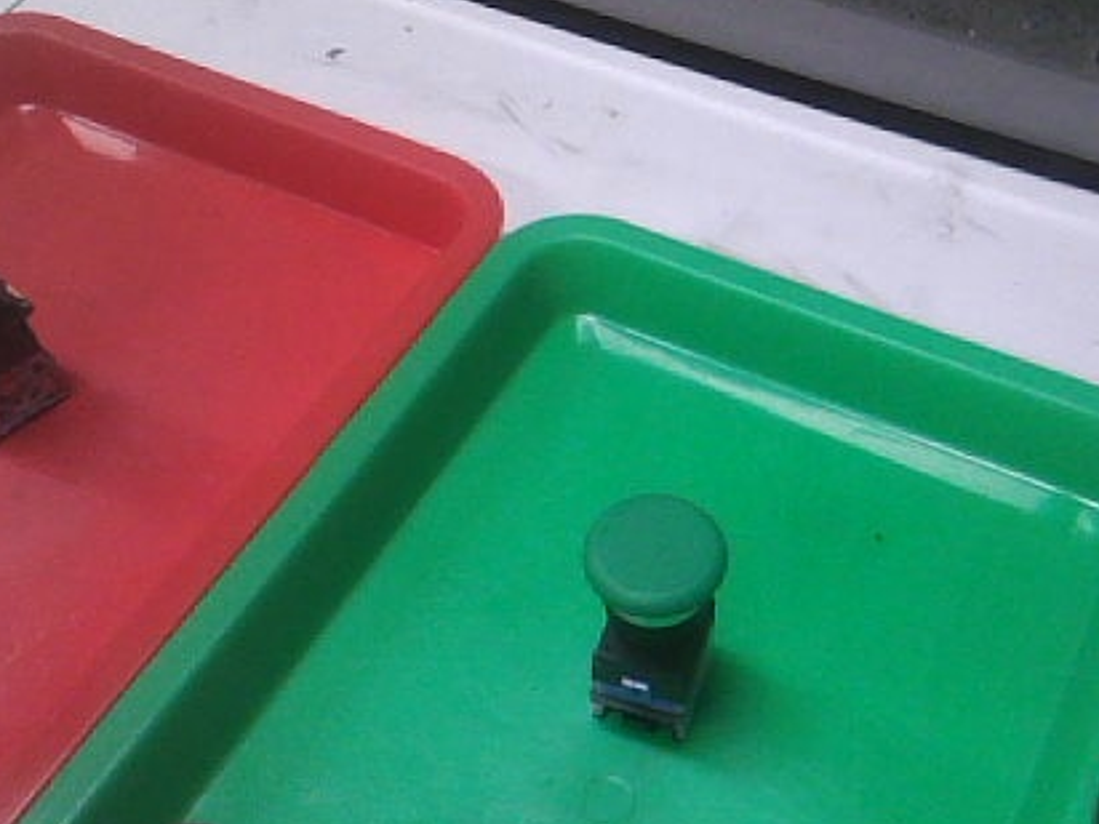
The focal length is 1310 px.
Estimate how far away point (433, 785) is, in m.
0.385
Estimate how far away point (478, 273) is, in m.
0.462
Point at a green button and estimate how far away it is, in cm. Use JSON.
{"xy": [654, 550], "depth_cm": 34.1}
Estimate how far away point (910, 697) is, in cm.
40.3
